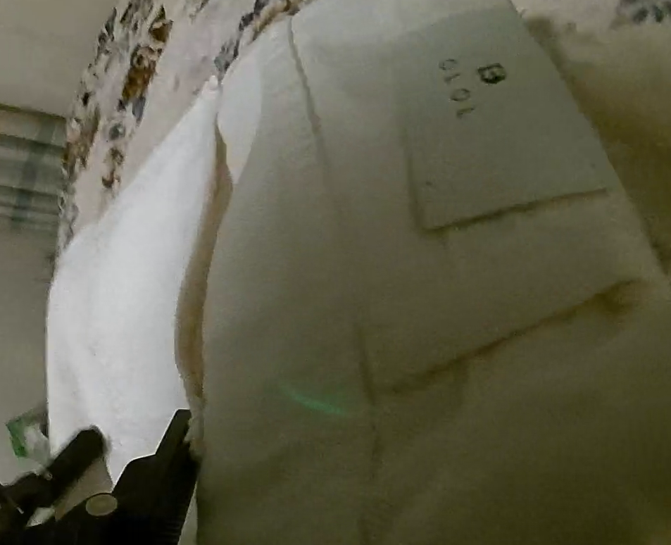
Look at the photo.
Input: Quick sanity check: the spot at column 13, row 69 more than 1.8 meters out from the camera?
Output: No
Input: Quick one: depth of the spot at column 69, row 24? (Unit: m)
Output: Roughly 1.04 meters
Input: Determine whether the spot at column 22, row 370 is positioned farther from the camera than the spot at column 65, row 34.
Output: Yes
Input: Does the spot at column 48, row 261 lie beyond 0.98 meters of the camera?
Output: Yes
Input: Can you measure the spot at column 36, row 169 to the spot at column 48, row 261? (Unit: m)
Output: Roughly 0.54 meters
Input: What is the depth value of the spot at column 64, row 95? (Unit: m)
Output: Roughly 1.29 meters
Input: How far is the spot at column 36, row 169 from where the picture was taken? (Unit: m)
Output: Roughly 1.36 meters
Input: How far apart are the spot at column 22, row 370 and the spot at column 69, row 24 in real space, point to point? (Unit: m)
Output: Roughly 1.38 meters
